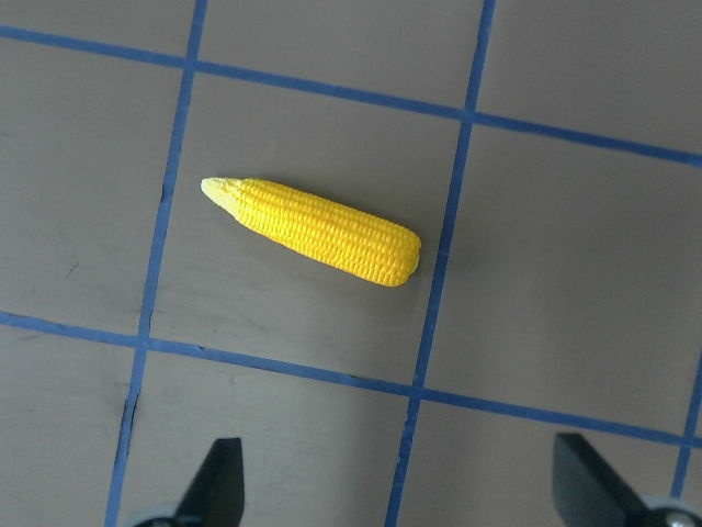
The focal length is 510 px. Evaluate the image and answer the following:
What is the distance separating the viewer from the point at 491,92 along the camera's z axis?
0.430m

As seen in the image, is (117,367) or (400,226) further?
(117,367)

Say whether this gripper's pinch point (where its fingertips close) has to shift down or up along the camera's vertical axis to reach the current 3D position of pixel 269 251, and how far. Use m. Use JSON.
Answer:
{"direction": "up", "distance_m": 0.068}

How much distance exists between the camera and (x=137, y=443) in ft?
1.443

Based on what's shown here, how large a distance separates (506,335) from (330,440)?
17.7 cm

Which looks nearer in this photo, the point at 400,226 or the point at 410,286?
the point at 400,226

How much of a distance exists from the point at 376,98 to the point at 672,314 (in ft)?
1.033

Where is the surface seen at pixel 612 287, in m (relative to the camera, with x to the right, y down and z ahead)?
(0.221, 0.021, 0.435)

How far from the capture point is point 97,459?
1.445ft

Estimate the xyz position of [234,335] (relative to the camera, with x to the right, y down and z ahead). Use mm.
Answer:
(-105, 63, 437)

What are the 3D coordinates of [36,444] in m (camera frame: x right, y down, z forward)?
(-0.278, 0.158, 0.440)

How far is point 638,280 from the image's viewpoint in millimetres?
435

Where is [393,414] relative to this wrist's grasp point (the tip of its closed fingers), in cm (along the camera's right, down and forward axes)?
(2.1, 7.3, 27.9)

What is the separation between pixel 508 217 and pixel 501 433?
186mm

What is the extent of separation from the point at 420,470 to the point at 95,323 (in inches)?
12.13

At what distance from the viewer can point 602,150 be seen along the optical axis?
43.1cm

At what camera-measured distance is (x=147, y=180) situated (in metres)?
0.432

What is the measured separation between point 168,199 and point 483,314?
0.942 ft

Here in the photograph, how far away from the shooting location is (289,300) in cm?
43.7

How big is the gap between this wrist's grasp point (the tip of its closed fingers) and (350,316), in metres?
0.277

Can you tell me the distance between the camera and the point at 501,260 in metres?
0.435

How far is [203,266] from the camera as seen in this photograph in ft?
1.428

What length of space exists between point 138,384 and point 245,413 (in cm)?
9.5

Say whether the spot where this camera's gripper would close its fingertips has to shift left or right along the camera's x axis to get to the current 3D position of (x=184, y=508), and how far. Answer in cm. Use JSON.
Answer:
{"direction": "left", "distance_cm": 4.9}
